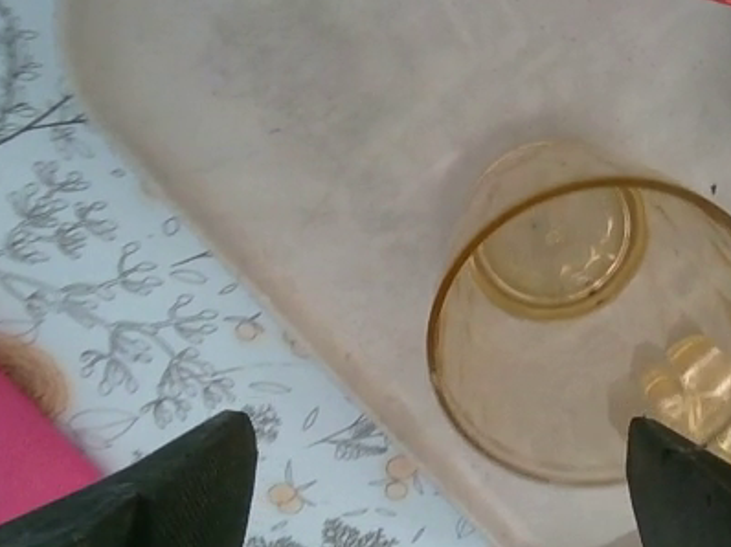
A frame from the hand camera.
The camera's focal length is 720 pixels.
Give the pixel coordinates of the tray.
(313, 63)

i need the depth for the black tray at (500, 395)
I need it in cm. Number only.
not visible

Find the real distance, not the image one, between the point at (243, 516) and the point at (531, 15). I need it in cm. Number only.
14.7

